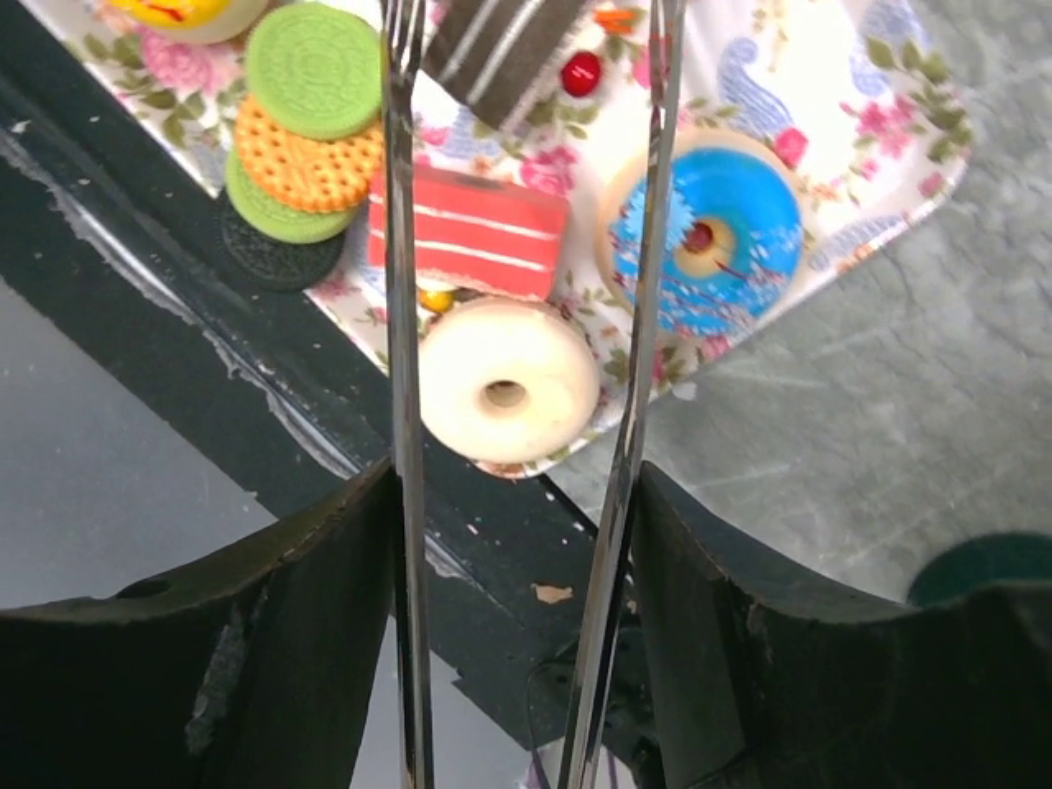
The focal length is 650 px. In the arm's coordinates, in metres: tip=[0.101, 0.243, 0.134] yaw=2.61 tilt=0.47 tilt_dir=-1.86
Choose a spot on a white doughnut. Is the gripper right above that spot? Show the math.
White doughnut: pixel (507, 382)
Spot straight below the gripper: (555, 345)
Error right in the picture ≈ -0.021 m
Error up in the picture ≈ -0.020 m
Picture right, in the arm's axes = (cos(yaw), sin(yaw)) = (cos(2.61), sin(2.61)) = (-0.862, 0.507)
Picture up, in the arm's axes = (-sin(yaw), cos(yaw)) = (-0.507, -0.862)
Move = error right × picture right + error up × picture up = -0.021 × (-0.862, 0.507) + (-0.020) × (-0.507, -0.862) = (0.028, 0.007) m
New position = tip + move = (0.101, 0.243) + (0.028, 0.007) = (0.129, 0.250) m
Distance to move = √(0.028² + 0.007²) = 0.029 m
Lined up (within 0.02 m)? 0.029 ≥ 0.02, so no
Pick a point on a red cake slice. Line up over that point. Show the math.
Red cake slice: pixel (466, 234)
Spot straight below the gripper: (555, 345)
Error right in the picture ≈ -0.031 m
Error up in the picture ≈ 0.037 m
Picture right, in the arm's axes = (cos(yaw), sin(yaw)) = (cos(2.61), sin(2.61)) = (-0.862, 0.507)
Picture up, in the arm's axes = (-sin(yaw), cos(yaw)) = (-0.507, -0.862)
Move = error right × picture right + error up × picture up = -0.031 × (-0.862, 0.507) + 0.037 × (-0.507, -0.862) = (0.008, -0.048) m
New position = tip + move = (0.101, 0.243) + (0.008, -0.048) = (0.109, 0.195) m
Distance to move = √(0.008² + (-0.048)²) = 0.049 m
Lined up already (within 0.02 m)? 0.049 ≥ 0.02, so no
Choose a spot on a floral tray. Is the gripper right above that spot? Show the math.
Floral tray: pixel (855, 150)
Spot straight below the gripper: (555, 345)
Error right in the picture ≈ 0.099 m
Error up in the picture ≈ 0.063 m
Picture right, in the arm's axes = (cos(yaw), sin(yaw)) = (cos(2.61), sin(2.61)) = (-0.862, 0.507)
Picture up, in the arm's axes = (-sin(yaw), cos(yaw)) = (-0.507, -0.862)
Move = error right × picture right + error up × picture up = 0.099 × (-0.862, 0.507) + 0.063 × (-0.507, -0.862) = (-0.117, -0.004) m
New position = tip + move = (0.101, 0.243) + (-0.117, -0.004) = (-0.016, 0.239) m
Distance to move = √((-0.117)² + (-0.004)²) = 0.117 m
Lined up (within 0.02 m)? 0.117 ≥ 0.02, so no
